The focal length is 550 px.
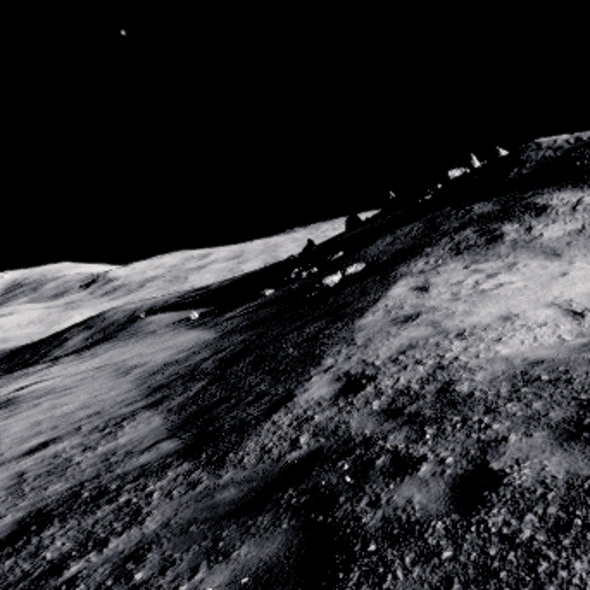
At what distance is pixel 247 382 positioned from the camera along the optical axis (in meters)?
9.69

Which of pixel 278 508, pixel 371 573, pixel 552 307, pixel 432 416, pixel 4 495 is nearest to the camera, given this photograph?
pixel 371 573

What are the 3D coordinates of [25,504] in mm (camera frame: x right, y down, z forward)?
(-3301, 2618, 6934)

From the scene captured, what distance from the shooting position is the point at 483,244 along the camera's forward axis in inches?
681

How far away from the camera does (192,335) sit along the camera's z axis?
73.3 ft

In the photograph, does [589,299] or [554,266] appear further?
[554,266]

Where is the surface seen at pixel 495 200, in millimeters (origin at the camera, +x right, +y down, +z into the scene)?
(9816, -4456, 26478)

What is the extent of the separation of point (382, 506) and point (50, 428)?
30.6ft

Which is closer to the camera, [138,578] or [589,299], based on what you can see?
[138,578]

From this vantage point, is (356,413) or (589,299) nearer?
(356,413)

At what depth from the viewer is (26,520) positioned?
247 inches

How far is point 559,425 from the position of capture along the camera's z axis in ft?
13.5

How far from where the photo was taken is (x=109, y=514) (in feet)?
18.3

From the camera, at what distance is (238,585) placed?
336 centimetres

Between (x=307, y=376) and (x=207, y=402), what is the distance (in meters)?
2.12

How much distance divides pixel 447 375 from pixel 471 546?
3.94 metres

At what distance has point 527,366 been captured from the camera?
600 cm

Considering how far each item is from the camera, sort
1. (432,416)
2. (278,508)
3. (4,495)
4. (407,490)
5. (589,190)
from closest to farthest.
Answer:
(407,490), (278,508), (432,416), (4,495), (589,190)

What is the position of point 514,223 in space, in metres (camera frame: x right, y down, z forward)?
(7.79, -2.45, 19.10)

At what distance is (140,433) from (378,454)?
17.4ft

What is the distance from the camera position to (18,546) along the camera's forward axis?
5.51 metres

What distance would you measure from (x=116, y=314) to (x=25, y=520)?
72.8 metres

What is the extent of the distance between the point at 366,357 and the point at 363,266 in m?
14.3
